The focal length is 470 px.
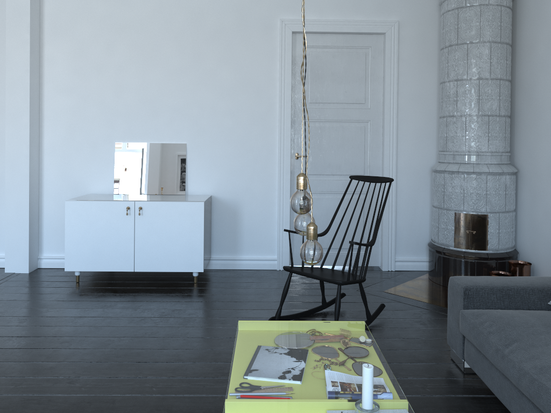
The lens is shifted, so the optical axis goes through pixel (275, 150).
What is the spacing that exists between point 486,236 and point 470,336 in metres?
1.85

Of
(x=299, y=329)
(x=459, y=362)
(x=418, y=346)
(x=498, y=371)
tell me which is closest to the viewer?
(x=498, y=371)

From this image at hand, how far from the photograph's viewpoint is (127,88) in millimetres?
4652

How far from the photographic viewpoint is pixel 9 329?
3.11 metres

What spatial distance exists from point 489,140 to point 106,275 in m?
3.66

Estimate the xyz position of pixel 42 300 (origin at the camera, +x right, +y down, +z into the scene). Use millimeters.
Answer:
(-1820, 1176, 3706)

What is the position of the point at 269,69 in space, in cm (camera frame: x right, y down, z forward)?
(-6, -79, 467)

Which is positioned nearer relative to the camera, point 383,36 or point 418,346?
point 418,346

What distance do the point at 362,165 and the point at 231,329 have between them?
223 centimetres

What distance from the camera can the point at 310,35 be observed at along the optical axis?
473 cm

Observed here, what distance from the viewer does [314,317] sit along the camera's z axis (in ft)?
11.1

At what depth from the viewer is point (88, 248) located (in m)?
4.11

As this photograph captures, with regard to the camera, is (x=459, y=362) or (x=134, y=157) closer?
(x=459, y=362)

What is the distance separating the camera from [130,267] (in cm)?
411

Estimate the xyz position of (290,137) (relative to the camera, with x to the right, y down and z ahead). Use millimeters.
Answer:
(151, -119, 4656)

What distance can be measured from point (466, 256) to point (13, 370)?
3394 millimetres

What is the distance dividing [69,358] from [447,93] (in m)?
3.56

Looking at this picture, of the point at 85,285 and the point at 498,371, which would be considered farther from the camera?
the point at 85,285

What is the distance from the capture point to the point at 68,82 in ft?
15.2

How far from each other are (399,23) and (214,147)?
2201mm

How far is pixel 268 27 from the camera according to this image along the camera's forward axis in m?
4.67

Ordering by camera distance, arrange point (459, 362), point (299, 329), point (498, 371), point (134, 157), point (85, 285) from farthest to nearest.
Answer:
point (299, 329)
point (134, 157)
point (85, 285)
point (459, 362)
point (498, 371)

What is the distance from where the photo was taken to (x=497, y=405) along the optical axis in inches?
89.3
